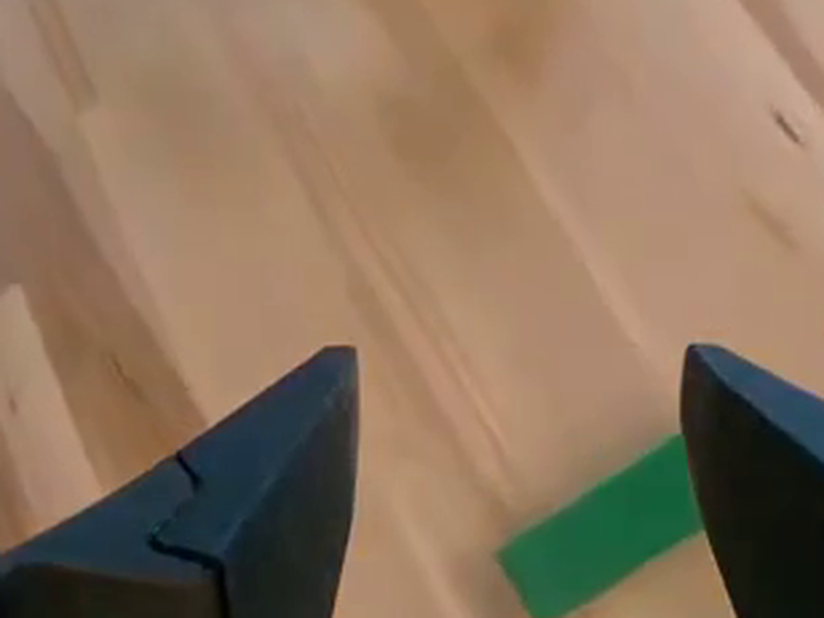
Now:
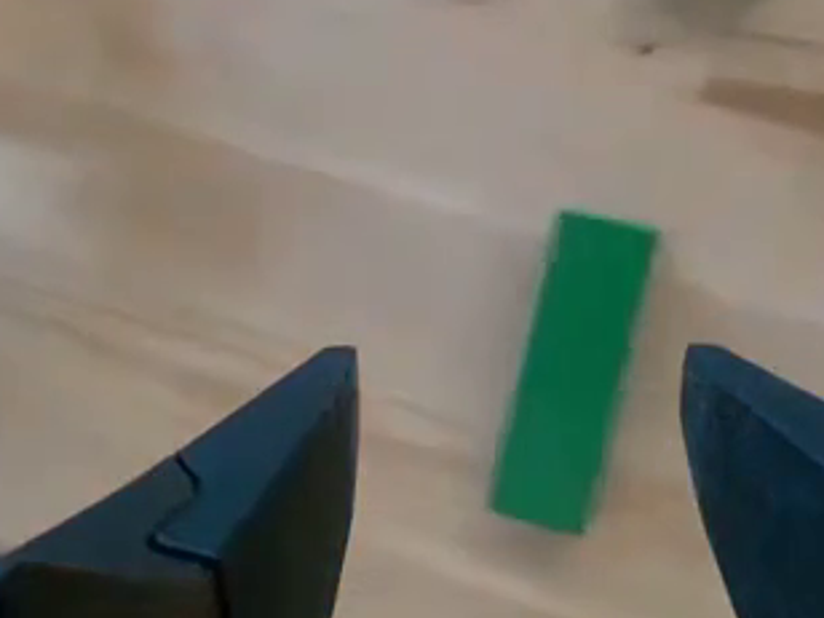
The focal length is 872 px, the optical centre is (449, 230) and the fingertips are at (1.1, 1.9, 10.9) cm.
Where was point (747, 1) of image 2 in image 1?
out of view
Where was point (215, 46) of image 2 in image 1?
[572, 97]
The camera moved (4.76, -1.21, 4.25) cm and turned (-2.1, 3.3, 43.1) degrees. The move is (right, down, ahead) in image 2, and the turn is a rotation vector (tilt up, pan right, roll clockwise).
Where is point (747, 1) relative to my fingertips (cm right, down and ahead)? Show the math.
Match in image 1: out of view, so can't triangulate
Estimated depth: about 21.3 cm
Right of the camera = (x - centre x) * depth / focal length = (747 - 449) * 21.3 / 872 = 7.3 cm
Down from the camera = (y - centre y) * depth / focal length = (1 - 230) * 21.3 / 872 = -5.6 cm
From the fingertips = (right, down, depth) - fingertips = (7.3, -5.6, 21.3) - (1.1, 1.9, 10.9) = (6.2, -7.5, 10.4) cm
Between the fingers? no
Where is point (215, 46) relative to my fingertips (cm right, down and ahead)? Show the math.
Match in image 1: (572, 97)
Lens distortion: small
With the camera's turn undone = (572, 97) rotated by (2.1, -3.3, -43.1) degrees = (391, 37)
Shift in x = 391 - 215 = 176 px
Pixels from centre = 391 - 449 = -58 px
Depth = (focal length * move right - pixels from centre * move ahead) / shift = (872 * 4.76 - (-58) * 4.25) / 176 = (4150.72 - (-246.5)) / 176 = 4397.22 / 176 = 25.0 cm
Right of the camera = (x - centre x) * depth / focal length = (215 - 449) * 25.0 / 872 = -6.7 cm
Down from the camera = (y - centre y) * depth / focal length = (46 - 230) * 25.0 / 872 = -5.3 cm
From the fingertips = (right, down, depth) - fingertips = (-6.7, -5.3, 25.0) - (1.1, 1.9, 10.9) = (-7.8, -7.2, 14.1) cm
Between the fingers? no
